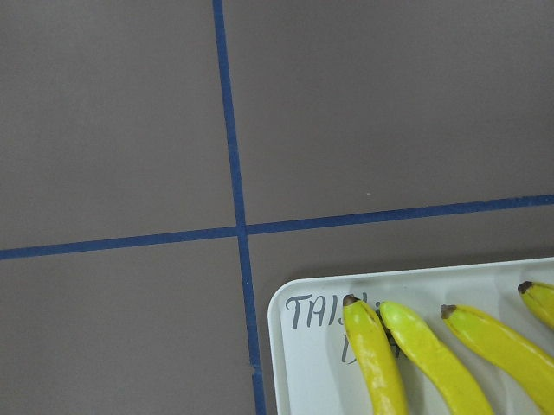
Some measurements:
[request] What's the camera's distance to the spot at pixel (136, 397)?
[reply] Roughly 40.2 cm.
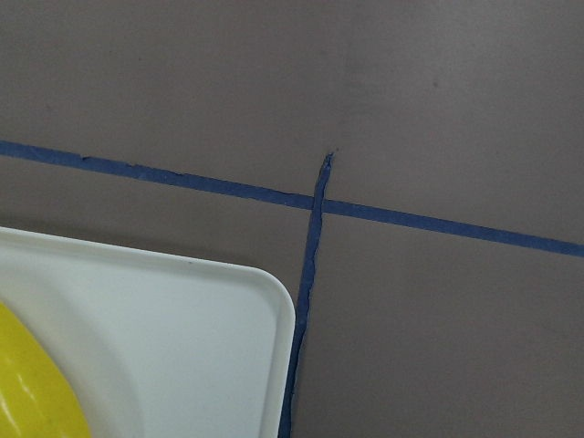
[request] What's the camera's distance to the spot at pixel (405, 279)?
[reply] Roughly 31.1 cm.
